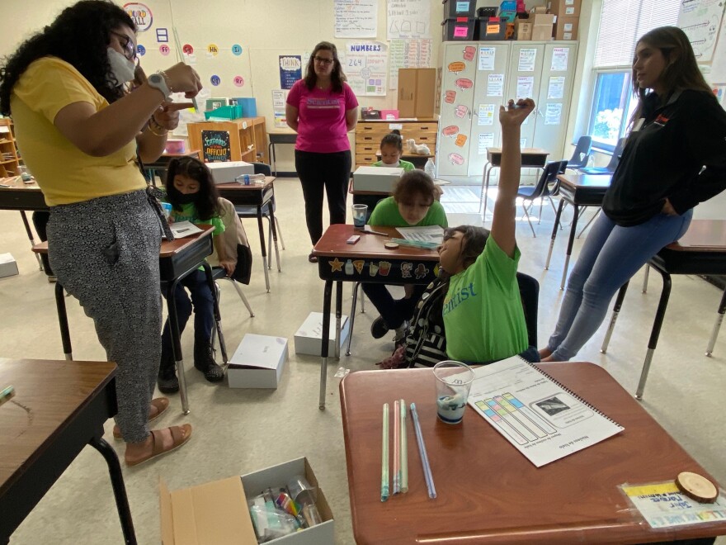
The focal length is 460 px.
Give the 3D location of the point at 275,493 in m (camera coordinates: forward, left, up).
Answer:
(1.36, 0.26, -0.65)

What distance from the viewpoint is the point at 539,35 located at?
233 inches

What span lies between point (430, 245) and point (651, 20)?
4.61 meters

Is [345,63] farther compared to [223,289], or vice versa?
[345,63]

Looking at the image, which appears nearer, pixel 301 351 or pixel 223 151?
pixel 301 351

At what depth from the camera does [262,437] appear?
5.96 ft

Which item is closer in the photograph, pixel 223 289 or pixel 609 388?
pixel 609 388

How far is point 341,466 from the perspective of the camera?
5.48 feet

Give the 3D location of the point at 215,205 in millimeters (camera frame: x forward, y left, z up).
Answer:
(2314, 740, 338)

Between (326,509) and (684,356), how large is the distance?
2.13 meters

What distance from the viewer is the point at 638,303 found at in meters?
3.00

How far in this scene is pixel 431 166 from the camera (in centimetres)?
401

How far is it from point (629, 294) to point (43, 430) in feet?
11.0

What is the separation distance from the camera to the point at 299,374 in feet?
7.35

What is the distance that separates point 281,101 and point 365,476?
6.90 m

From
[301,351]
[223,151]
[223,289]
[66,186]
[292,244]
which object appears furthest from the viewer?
[223,151]

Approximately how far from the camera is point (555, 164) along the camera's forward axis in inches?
165

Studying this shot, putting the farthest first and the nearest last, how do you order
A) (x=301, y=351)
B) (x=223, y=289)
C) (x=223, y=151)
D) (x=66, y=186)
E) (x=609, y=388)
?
(x=223, y=151), (x=223, y=289), (x=301, y=351), (x=66, y=186), (x=609, y=388)

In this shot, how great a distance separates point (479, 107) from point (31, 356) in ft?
18.8

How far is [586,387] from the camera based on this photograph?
38.0 inches

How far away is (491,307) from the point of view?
123 centimetres

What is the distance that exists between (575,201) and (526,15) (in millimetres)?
4358

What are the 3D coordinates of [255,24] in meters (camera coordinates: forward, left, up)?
(6.45, 1.51, 3.47)
